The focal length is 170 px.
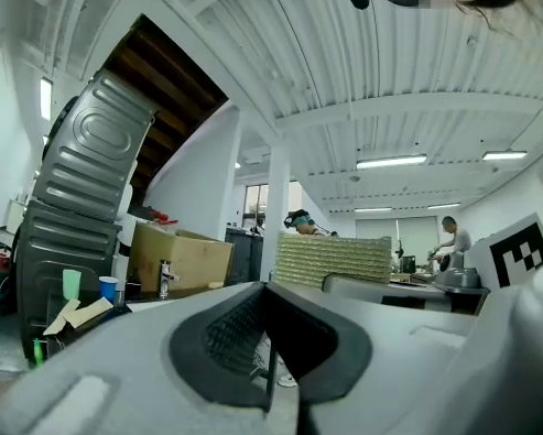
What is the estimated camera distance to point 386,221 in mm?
4765

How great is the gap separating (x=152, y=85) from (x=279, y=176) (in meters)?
1.883

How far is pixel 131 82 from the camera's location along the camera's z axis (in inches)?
39.83

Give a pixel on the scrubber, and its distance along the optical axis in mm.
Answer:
[334, 261], 156 mm

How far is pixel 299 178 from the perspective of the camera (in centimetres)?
352.6

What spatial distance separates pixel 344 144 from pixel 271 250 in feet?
6.834

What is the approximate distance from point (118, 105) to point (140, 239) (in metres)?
0.869

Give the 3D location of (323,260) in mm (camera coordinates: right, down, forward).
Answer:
(51, 43, 160)

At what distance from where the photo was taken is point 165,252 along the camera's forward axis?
0.800 m

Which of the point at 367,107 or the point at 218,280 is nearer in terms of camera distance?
the point at 218,280

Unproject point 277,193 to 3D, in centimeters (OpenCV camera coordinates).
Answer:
(7.7, -32.9, 223.3)

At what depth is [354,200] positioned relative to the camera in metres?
4.540

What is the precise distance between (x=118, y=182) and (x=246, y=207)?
336.8 cm

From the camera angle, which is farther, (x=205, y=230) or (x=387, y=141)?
(x=387, y=141)

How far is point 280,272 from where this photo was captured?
0.178 m

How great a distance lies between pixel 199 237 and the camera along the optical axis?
132.7cm

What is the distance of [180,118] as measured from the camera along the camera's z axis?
162.9cm
